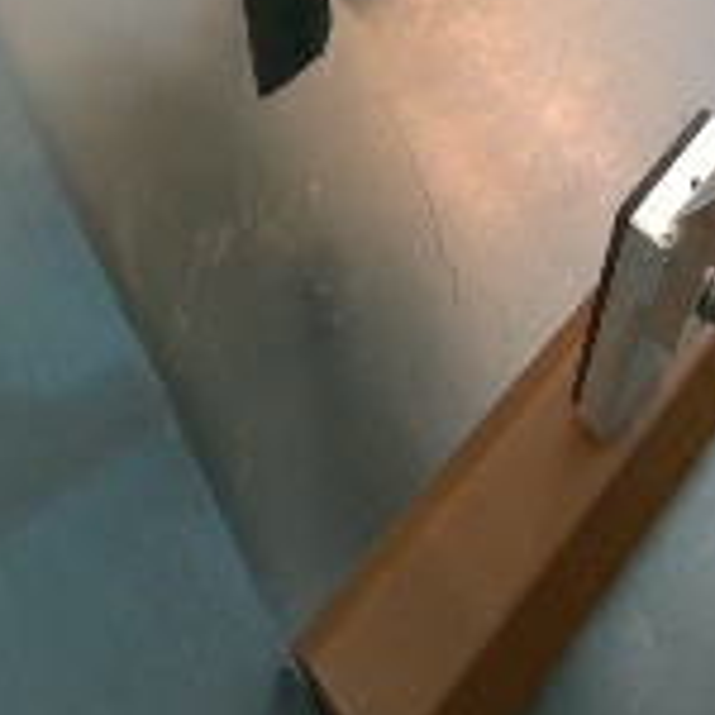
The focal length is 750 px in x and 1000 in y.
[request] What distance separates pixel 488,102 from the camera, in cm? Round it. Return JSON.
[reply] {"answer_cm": 20}
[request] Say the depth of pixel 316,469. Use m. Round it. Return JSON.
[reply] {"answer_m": 0.16}
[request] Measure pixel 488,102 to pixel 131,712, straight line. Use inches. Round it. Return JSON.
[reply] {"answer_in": 6}
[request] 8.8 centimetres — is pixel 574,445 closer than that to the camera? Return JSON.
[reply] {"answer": false}
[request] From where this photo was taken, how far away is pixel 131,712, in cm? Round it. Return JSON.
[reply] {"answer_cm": 11}
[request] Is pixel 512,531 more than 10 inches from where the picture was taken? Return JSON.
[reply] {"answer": false}
